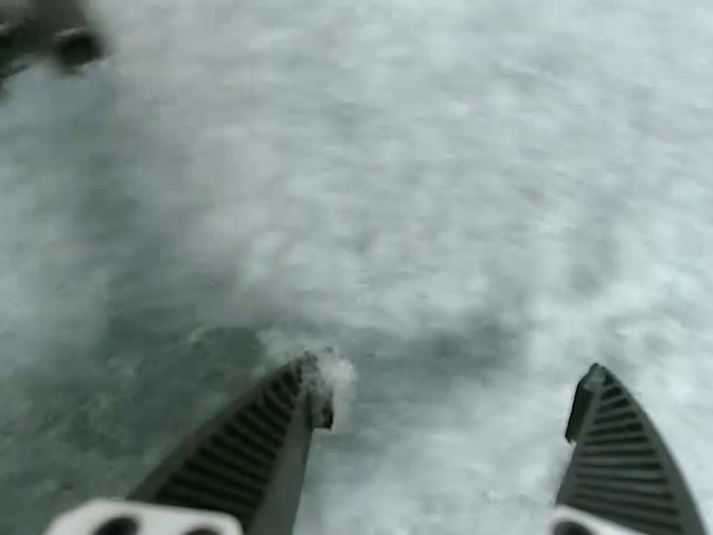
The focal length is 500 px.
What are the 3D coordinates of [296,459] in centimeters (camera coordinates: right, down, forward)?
(-1.4, 3.9, 10.4)

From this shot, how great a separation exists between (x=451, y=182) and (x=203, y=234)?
75 millimetres

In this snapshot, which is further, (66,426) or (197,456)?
(66,426)

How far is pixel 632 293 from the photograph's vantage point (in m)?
0.146

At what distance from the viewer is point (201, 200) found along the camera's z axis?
14.9cm

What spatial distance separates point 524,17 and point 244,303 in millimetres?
125

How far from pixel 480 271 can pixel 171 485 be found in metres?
0.098

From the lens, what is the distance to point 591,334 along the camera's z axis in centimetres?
14.4

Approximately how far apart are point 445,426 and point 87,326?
0.104 m

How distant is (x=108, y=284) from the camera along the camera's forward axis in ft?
0.474

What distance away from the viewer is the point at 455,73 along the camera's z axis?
0.514 ft

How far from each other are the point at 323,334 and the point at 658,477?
0.087m

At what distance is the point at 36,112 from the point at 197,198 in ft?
0.193

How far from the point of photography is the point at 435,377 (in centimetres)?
14.1

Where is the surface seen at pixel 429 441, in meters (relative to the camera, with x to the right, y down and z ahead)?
(0.017, 0.048, 0.138)

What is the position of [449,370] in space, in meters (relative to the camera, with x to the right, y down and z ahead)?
(0.023, 0.029, 0.141)

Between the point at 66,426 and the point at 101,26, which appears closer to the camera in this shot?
the point at 66,426

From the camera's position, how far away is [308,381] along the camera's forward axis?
0.369ft

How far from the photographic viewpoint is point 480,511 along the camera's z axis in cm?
13.5

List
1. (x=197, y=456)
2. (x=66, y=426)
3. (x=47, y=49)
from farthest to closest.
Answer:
1. (x=47, y=49)
2. (x=66, y=426)
3. (x=197, y=456)

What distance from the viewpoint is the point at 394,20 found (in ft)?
0.525

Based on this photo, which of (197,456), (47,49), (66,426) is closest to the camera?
(197,456)

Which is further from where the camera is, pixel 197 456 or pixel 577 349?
pixel 577 349
